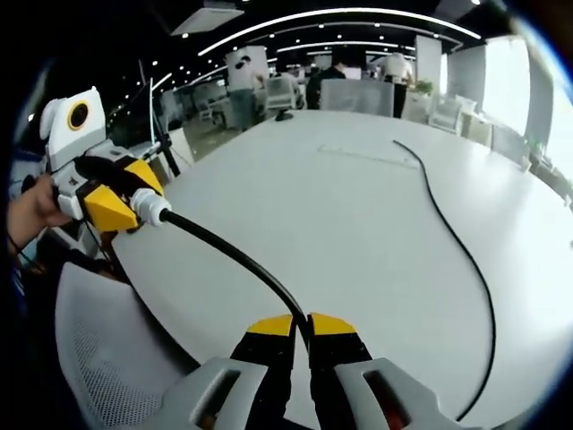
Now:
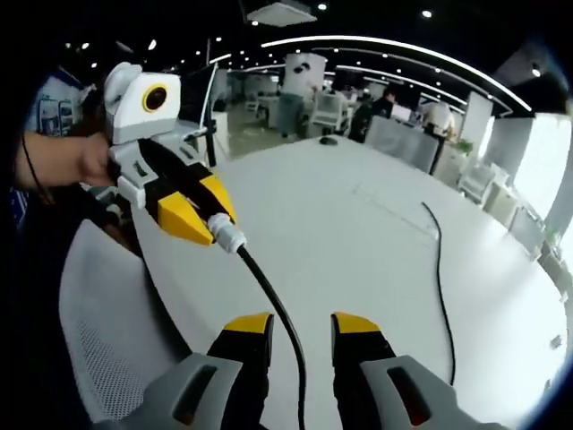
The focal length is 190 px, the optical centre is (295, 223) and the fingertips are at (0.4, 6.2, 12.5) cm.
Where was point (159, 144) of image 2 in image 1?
[92, 156]
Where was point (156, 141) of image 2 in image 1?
[89, 154]
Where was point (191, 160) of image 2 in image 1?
[118, 156]
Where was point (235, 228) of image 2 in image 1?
[156, 197]
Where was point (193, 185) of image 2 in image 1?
[118, 175]
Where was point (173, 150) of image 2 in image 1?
[104, 156]
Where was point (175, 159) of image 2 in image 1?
[104, 161]
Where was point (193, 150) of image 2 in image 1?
[123, 150]
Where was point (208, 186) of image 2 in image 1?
[131, 170]
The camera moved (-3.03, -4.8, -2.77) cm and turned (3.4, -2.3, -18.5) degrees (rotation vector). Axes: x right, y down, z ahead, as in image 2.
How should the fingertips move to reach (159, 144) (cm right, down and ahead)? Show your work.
Same point in image 1: (92, 156)
Lens distortion: too large to triangulate
Depth by eye ≈ 13.8 cm
Right of the camera ≈ -13.2 cm
Down from the camera ≈ -7.6 cm
Offset = (right, down, depth) − fingertips = (-13.2, -7.6, 13.8) − (0.4, 6.2, 12.5) = (-13.6, -13.8, 1.3) cm
Between the fingers? no
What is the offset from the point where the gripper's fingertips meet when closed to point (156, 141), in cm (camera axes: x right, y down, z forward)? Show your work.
Same point in image 1: (89, 154)
Lens distortion: too large to triangulate
Depth by eye ≈ 13.7 cm
Right of the camera ≈ -13.8 cm
Down from the camera ≈ -8.1 cm
Offset = (right, down, depth) − fingertips = (-13.8, -8.1, 13.7) − (0.4, 6.2, 12.5) = (-14.2, -14.3, 1.2) cm
Between the fingers? no
